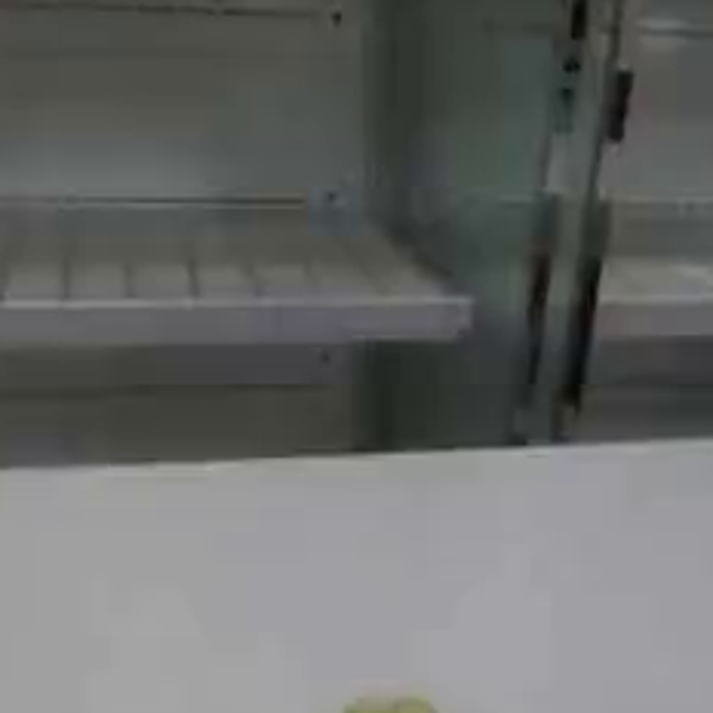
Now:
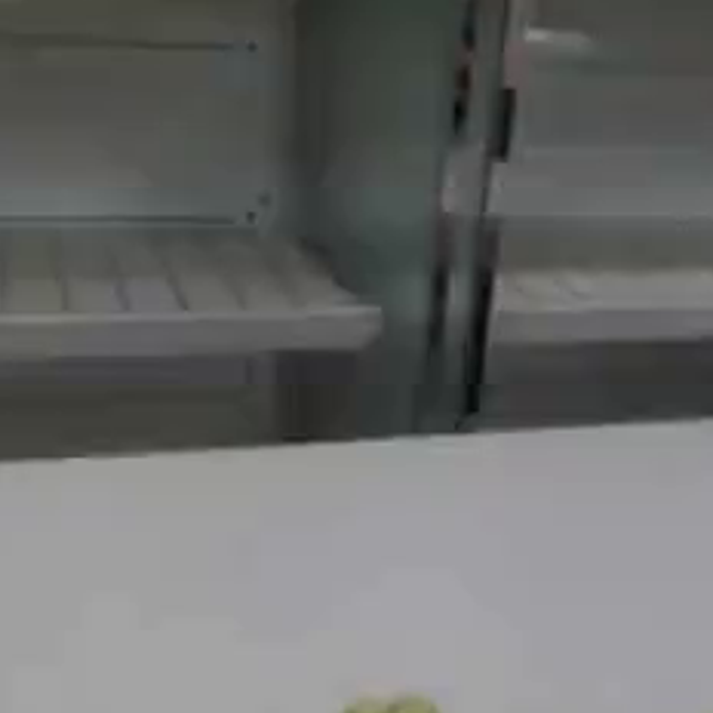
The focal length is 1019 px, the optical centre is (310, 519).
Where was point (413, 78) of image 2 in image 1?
[518, 44]
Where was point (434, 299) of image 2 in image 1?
[535, 290]
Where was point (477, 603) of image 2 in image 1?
[613, 666]
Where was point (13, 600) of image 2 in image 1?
[46, 645]
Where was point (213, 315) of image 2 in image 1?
[292, 303]
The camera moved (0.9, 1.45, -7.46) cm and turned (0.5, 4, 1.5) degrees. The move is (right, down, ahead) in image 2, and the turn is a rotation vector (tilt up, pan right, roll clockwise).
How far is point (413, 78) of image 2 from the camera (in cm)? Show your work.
Same point in image 1: (518, 44)
Lens distortion: small
Without the rotation = (518, 44) rotated by (-0.5, -4, -1.5) degrees = (432, 56)
Shift in y = 56 - 78 = -22 px
Pixels from centre = 56 - 519 = -463 px
Depth = (focal length × move down - pixels from centre × move ahead) / shift = (1019 × 1.45 - (-463) × (-7.46)) / (-22) = (1477.55 - 3453.98) / (-22) = -1976.43 / (-22) = 89.8 cm
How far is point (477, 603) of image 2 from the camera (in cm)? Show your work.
Same point in image 1: (613, 666)
Lens distortion: small
Without the rotation = (613, 666) rotated by (-0.5, -4, -1.5) degrees = (541, 665)
Shift in x = 541 - 477 = 64 px
Pixels from centre = 541 - 310 = 231 px
Depth = (focal length × move right - pixels from centre × move ahead) / shift = (1019 × 0.9 - 231 × (-7.46)) / 64 = (917.1 - (-1723.26)) / 64 = 2640.36 / 64 = 41.3 cm
